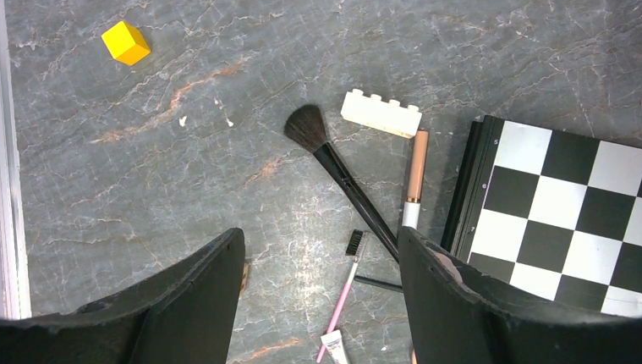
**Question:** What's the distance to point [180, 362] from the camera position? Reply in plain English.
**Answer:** The depth is 8.2 cm.

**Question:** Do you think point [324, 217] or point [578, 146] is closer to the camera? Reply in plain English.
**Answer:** Point [578, 146], I think.

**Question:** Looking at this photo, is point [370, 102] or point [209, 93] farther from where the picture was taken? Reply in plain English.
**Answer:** That's point [209, 93].

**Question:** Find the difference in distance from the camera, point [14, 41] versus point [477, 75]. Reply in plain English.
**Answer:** Just about 5.7 cm.

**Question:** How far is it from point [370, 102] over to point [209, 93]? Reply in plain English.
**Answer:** Close to 15.7 cm.

